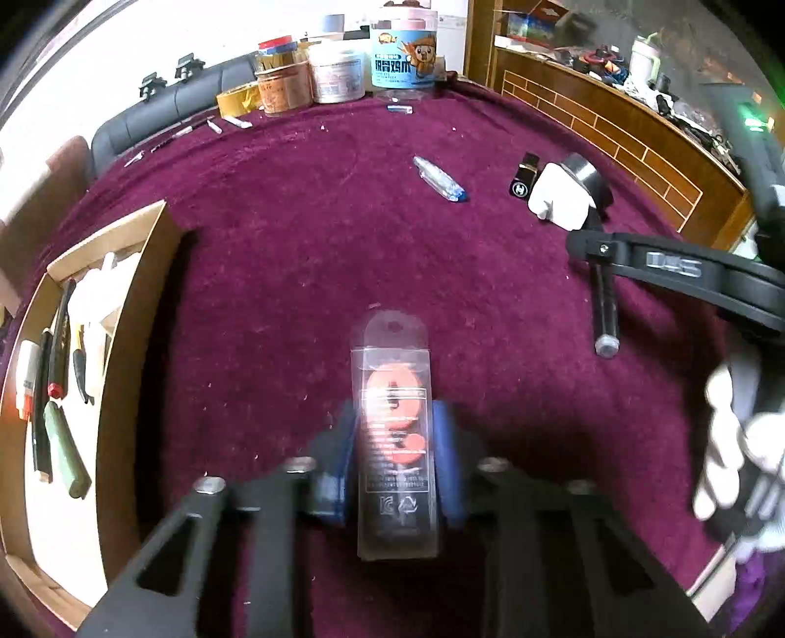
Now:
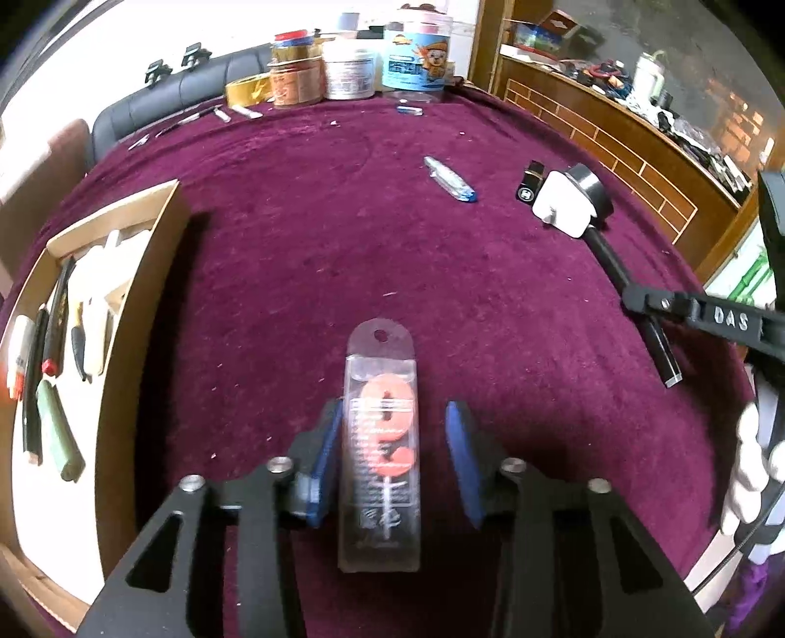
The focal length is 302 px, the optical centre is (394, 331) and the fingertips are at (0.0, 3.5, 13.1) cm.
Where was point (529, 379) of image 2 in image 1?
[521, 389]
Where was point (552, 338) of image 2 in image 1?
[546, 344]
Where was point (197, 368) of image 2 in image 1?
[188, 387]
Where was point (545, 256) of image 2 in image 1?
[540, 255]
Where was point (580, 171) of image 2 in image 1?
[575, 161]
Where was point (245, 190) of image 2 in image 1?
[234, 204]
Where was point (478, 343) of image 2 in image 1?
[466, 353]
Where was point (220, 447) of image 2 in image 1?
[210, 465]
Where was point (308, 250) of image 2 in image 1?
[294, 264]
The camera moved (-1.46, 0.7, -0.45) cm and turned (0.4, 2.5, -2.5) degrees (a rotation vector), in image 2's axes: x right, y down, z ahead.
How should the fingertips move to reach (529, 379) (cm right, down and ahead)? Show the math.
In image 1: (521, 389)
Lens distortion: small
Without the rotation = (521, 389) rotated by (-0.4, -2.5, 2.5) degrees = (503, 395)
Shift in x = 503 - 529 = -26 px
Pixels from centre = 503 - 394 = 109 px
Depth = (focal length * move right - pixels from centre * move ahead) / shift = (302 * (-1.46) - 109 * (-0.45)) / (-26) = (-440.92 - (-49.05)) / (-26) = -391.87 / (-26) = 15.1 cm
Right of the camera: about 7.4 cm
Down from the camera: about 2.6 cm
From the fingertips = (right, down, depth) - fingertips = (7.4, 2.6, 15.1) - (0.0, 3.5, 13.1) = (7.4, -0.9, 2.0) cm
If I closed now, would that point be between the fingertips? no
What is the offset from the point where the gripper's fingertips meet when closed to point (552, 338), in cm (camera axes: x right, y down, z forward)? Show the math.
In image 1: (546, 344)
Lens distortion: too large to triangulate
Depth: about 15.5 cm
Right of the camera: about 9.0 cm
Down from the camera: about 0.4 cm
From the fingertips = (right, down, depth) - fingertips = (9.0, 0.4, 15.5) - (0.0, 3.5, 13.1) = (9.0, -3.1, 2.4) cm
If I closed now, would that point be between the fingertips? no
